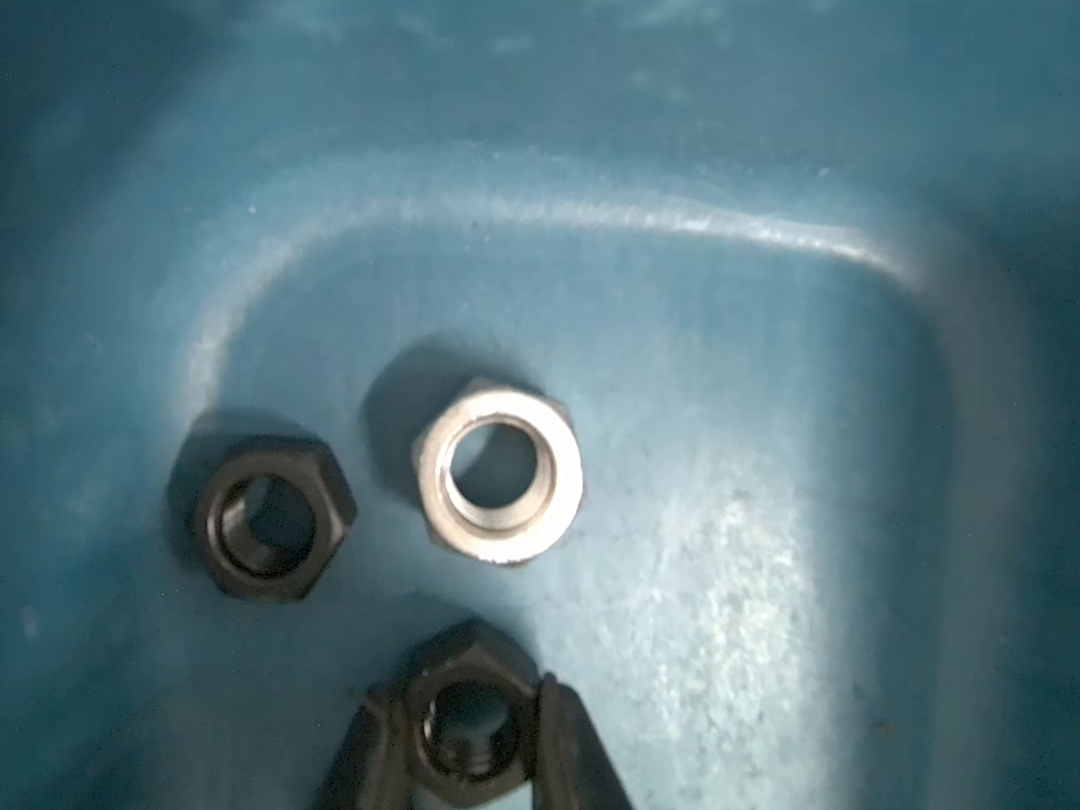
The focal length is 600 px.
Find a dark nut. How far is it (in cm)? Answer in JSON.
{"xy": [473, 671], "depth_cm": 8.8}
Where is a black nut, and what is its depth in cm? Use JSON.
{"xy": [278, 471], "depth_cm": 8.4}
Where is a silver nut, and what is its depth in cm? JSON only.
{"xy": [509, 534], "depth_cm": 8.7}
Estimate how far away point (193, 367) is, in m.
0.089
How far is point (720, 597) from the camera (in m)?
0.100
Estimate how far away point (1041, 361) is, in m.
0.090
